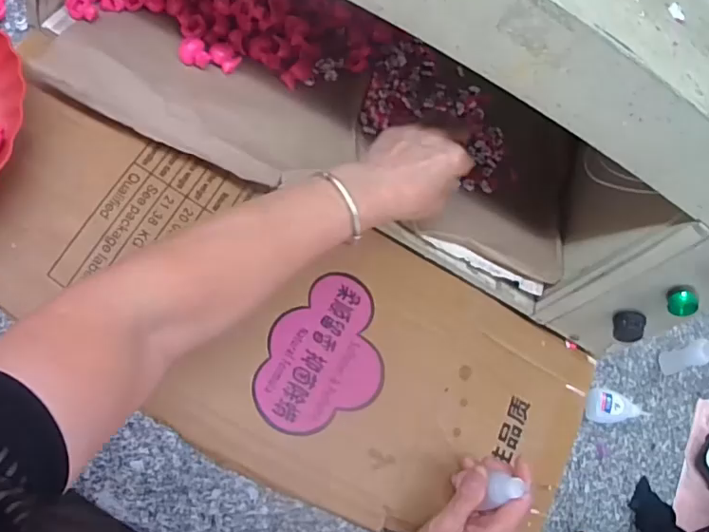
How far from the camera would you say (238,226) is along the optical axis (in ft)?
1.21

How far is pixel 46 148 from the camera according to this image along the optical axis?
45.0 centimetres

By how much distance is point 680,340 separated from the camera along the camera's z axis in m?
0.62

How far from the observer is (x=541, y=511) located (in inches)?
19.55

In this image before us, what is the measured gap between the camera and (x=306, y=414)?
17.98 inches

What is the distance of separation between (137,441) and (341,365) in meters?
0.17

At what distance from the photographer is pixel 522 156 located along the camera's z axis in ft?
1.94

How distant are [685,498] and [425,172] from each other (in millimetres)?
483

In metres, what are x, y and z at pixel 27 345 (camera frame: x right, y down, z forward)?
(-0.151, 0.041, 0.240)

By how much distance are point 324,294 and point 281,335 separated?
0.05 metres

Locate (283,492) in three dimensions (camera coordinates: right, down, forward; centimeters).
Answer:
(-5.4, 18.1, 43.9)

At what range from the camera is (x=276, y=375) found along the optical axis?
0.46 m

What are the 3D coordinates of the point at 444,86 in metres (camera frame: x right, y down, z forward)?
(0.097, -0.188, 0.594)

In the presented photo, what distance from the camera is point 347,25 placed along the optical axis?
1.877 ft

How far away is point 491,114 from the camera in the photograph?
0.60 metres
